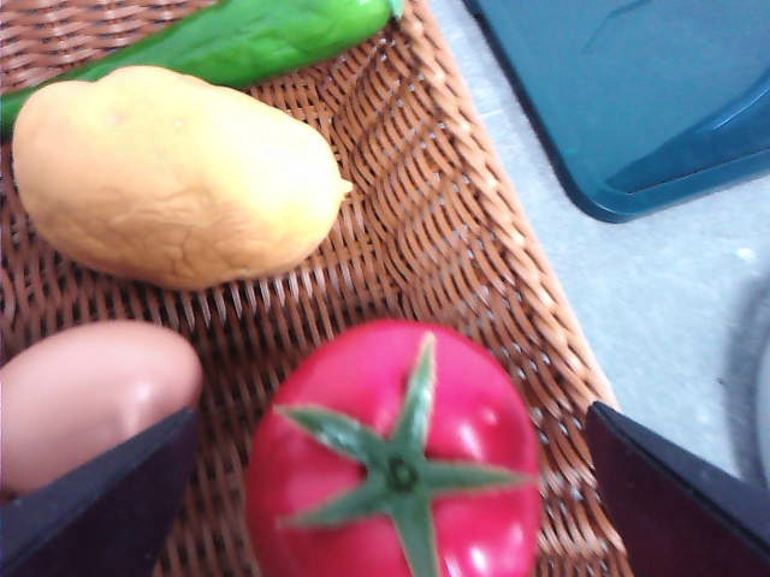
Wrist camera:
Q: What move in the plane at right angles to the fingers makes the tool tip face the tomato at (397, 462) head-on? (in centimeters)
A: Move the gripper 0.0cm left and 0.9cm down.
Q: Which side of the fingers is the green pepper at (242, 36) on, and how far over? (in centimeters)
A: Estimate: 5.2cm left.
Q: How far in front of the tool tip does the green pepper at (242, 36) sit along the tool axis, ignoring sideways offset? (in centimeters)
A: Something like 10.0cm.
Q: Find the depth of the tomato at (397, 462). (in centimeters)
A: Its depth is about 12.3cm.
